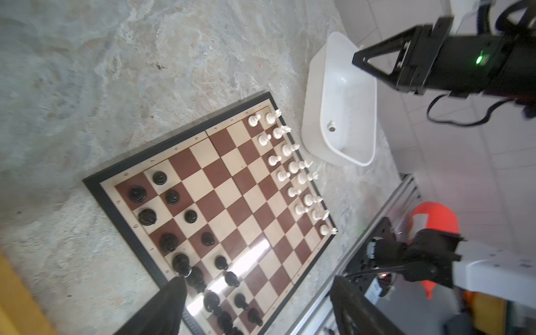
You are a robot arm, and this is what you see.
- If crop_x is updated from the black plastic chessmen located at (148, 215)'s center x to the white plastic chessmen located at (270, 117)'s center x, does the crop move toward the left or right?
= right
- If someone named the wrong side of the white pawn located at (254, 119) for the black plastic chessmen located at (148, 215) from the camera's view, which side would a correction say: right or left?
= left
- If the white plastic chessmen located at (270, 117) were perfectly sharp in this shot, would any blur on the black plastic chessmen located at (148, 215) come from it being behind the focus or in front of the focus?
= in front of the focus
